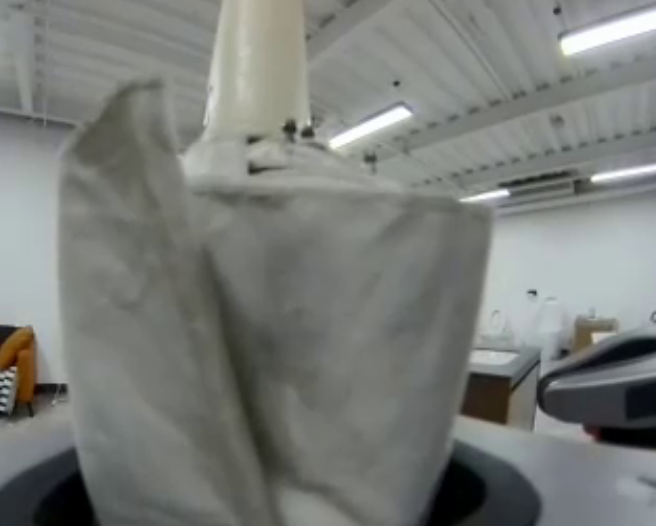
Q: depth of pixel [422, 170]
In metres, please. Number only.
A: 4.601
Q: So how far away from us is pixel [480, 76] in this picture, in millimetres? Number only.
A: 2412
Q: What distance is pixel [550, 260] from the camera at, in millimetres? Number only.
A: 4914
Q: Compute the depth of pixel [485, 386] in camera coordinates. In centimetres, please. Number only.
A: 124.3
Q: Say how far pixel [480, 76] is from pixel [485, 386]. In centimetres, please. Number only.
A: 245.0
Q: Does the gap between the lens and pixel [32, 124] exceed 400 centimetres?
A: No.
